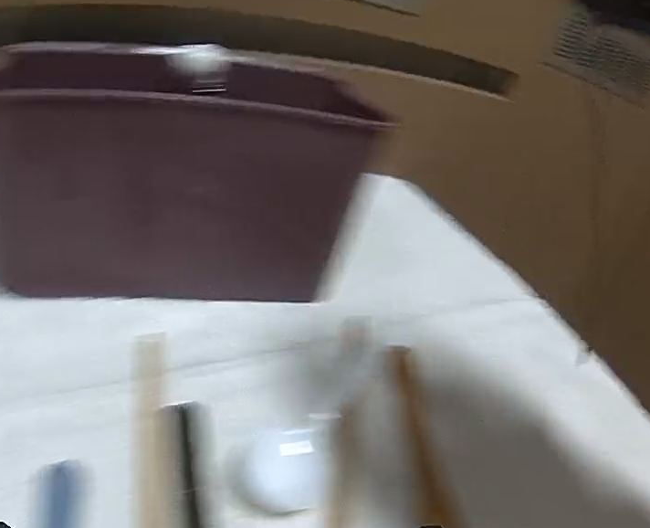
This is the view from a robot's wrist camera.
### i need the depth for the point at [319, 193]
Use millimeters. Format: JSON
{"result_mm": 265}

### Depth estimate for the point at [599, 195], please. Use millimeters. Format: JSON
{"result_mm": 762}

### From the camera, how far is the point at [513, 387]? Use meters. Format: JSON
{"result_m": 0.30}

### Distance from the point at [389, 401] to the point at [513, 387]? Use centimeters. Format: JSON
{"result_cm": 9}

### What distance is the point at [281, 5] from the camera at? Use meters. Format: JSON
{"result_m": 0.36}

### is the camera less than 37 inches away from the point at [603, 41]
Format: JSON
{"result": true}

